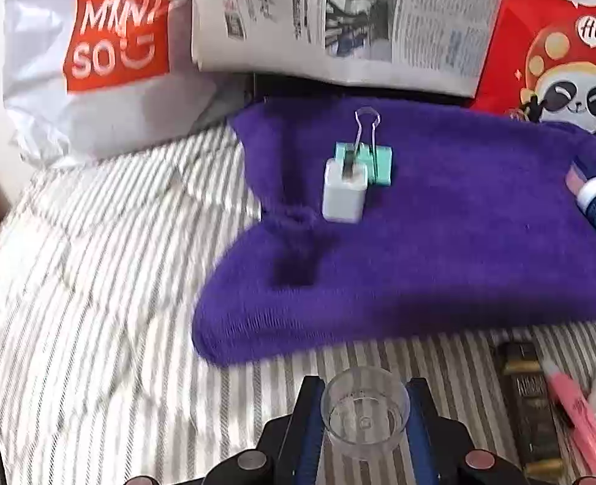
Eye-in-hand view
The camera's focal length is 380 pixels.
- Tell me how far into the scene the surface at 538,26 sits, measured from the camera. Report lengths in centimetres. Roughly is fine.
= 26
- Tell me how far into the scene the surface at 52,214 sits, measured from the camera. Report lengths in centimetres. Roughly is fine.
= 26
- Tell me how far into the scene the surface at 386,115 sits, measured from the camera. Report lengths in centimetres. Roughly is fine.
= 30
